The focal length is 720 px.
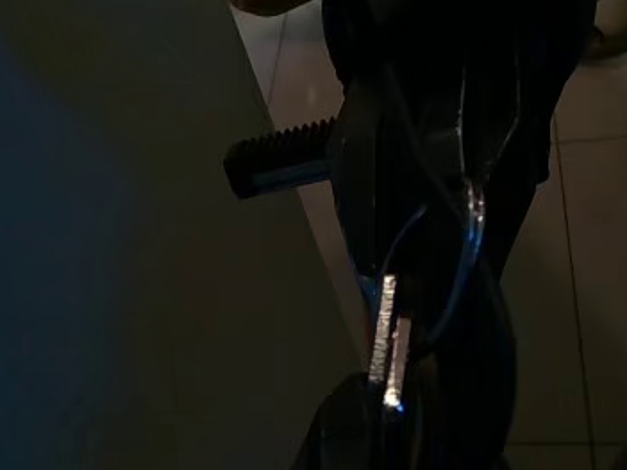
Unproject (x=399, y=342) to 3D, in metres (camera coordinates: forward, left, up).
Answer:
(0.088, -0.011, -0.013)

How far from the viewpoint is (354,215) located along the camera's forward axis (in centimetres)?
10.6

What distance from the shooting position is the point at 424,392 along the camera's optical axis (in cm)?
8.2

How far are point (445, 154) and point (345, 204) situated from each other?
17 millimetres

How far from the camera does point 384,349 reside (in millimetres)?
88

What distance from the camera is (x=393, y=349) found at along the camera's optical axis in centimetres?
8.8

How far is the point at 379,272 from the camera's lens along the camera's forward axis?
98 millimetres

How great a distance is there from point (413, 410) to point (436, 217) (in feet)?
0.080

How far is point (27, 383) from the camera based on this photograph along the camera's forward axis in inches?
9.21

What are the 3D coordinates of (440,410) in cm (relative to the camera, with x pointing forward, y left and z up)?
(7.8, -1.4, -2.0)

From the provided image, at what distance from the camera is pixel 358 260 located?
3.97 inches

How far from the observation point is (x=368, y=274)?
3.84 inches

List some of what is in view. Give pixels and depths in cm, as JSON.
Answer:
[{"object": "bright key blade", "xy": [397, 363], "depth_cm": 8.6}]
